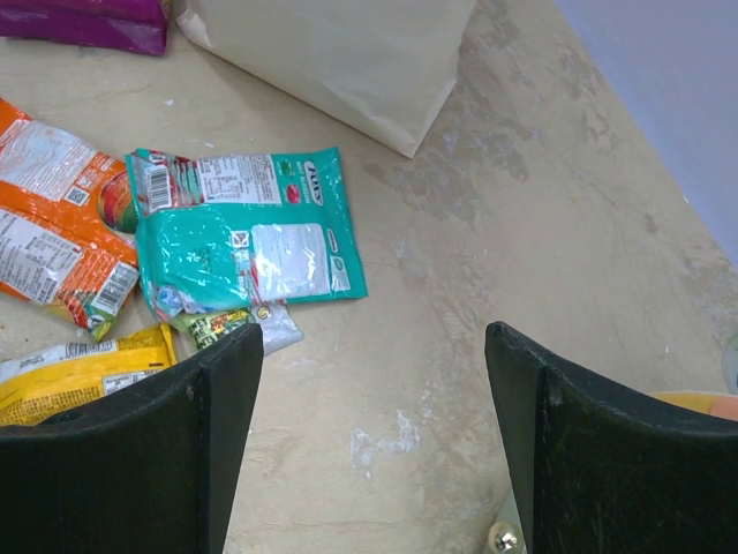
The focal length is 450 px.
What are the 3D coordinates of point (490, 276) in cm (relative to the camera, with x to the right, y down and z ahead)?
(10.6, -0.6, 42.3)

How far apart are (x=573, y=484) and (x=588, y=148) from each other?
50.0cm

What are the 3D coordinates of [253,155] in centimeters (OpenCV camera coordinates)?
(-11.1, -11.4, 40.5)

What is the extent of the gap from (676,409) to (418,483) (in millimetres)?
306

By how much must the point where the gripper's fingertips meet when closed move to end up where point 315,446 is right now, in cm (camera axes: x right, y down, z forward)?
(-4.6, 10.8, 19.5)

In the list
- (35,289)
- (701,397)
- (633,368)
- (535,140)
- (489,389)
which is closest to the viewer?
(701,397)

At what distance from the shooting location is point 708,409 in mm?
225

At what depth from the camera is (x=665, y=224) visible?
0.494 meters

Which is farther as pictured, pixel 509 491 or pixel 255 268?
pixel 509 491

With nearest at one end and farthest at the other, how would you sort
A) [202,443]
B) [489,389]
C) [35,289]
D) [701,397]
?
[202,443] < [701,397] < [35,289] < [489,389]

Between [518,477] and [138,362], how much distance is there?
0.278m

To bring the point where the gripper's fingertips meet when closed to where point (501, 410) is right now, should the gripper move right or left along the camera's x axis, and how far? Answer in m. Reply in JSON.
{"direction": "right", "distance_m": 0.038}

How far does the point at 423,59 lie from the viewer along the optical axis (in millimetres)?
340

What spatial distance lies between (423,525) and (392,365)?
4.88 inches

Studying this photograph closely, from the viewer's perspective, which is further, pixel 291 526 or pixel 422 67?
pixel 422 67

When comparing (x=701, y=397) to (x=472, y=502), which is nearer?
(x=701, y=397)

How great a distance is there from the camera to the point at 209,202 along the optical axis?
1.106 feet

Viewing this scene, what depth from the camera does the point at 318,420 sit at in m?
0.350

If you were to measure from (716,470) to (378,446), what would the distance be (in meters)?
0.325

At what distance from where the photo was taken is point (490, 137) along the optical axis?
0.474m

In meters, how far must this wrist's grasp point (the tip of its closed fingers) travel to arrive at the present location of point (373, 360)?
0.230

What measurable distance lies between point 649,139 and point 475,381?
375 millimetres

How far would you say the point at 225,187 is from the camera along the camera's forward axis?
1.137 feet

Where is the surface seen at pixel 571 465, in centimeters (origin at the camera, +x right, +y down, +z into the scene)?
(3.7, 3.4, 8.5)

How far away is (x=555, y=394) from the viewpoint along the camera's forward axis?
3.65 inches

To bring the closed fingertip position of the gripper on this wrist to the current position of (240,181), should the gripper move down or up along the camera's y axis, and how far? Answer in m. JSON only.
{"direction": "up", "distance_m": 0.095}

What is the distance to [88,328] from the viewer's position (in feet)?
1.040
